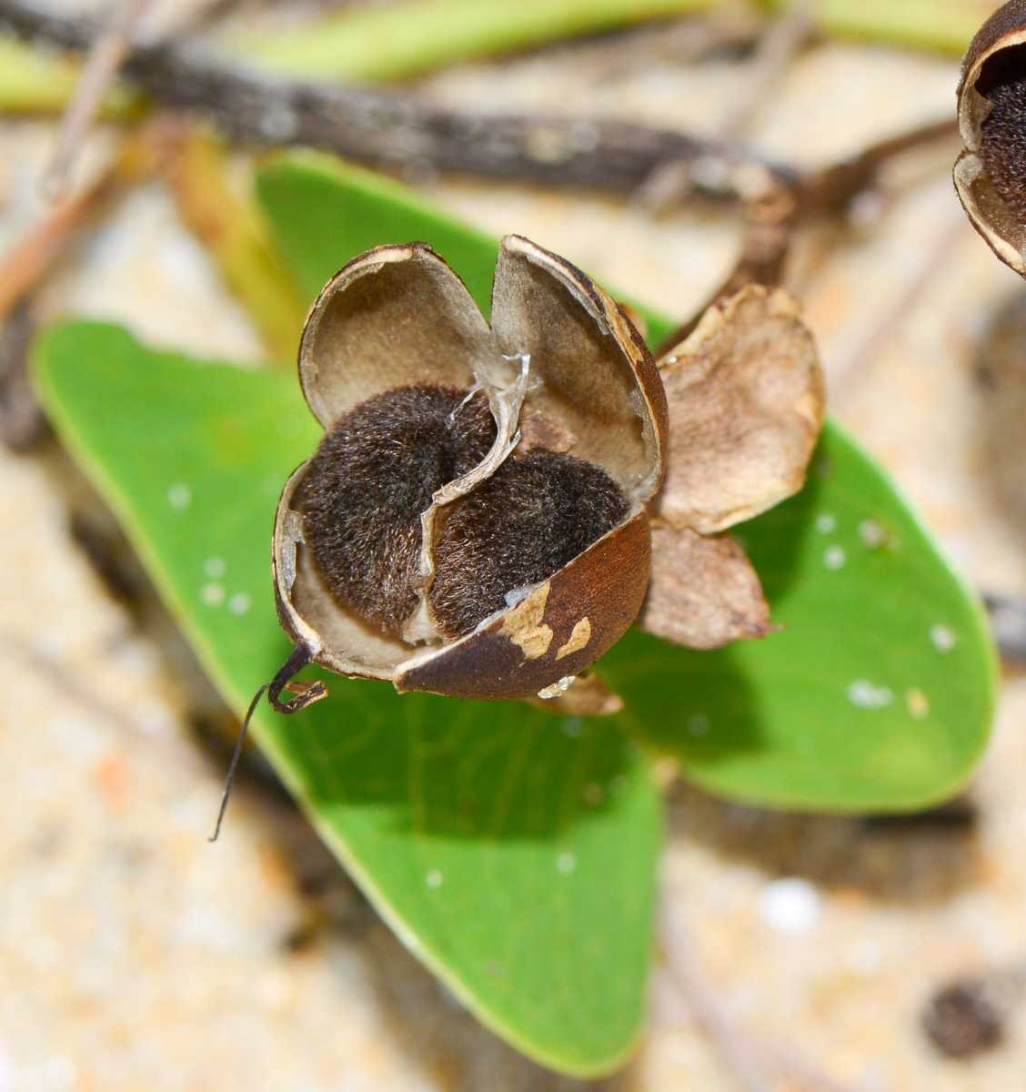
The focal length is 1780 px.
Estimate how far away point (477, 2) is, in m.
0.126
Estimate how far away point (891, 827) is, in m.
0.113
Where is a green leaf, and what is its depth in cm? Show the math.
Position in the image: (367, 754)
Opposite edges: (62, 328), (635, 1038)
Span in the image = √((635 − 62)² + (1038 − 328)²) = 912 px
Actual span ≈ 4.7 cm
Depth = focal length × actual span ÷ span in the image = 1780 × 4.7 ÷ 912 = 9.2 cm
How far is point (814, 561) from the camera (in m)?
0.089
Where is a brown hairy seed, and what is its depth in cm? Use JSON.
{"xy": [387, 490], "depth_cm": 6.9}
